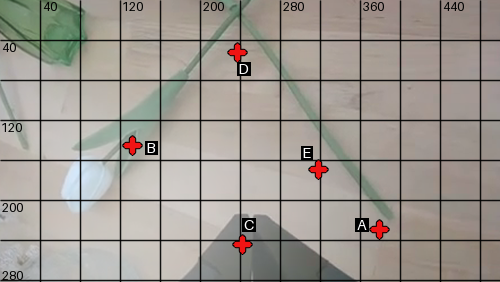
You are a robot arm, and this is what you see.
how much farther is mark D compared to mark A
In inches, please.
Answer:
2.4 in
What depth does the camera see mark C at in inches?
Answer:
3.2 in
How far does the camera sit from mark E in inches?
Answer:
8.9 in
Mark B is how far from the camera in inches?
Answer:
10.9 in
